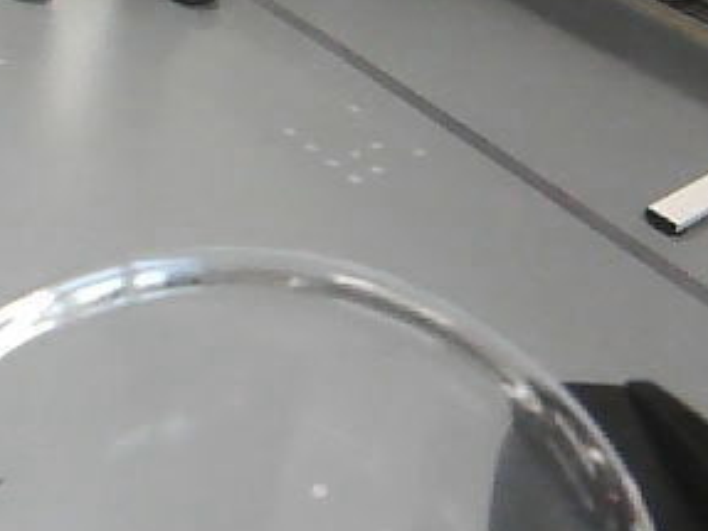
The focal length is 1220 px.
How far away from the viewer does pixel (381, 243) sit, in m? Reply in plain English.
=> Along the camera's viewing axis, pixel (381, 243) is 1.886 meters out.
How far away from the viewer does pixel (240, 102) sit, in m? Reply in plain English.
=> Along the camera's viewing axis, pixel (240, 102) is 2.129 meters out.
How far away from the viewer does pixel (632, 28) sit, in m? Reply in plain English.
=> Along the camera's viewing axis, pixel (632, 28) is 2.646 meters out.
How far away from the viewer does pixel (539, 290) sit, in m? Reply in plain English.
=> Along the camera's viewing axis, pixel (539, 290) is 1.869 meters out.
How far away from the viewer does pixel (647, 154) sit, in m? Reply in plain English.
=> Along the camera's viewing axis, pixel (647, 154) is 2.248 meters out.
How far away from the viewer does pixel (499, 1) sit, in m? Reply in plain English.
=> Along the camera's viewing axis, pixel (499, 1) is 2.640 meters out.
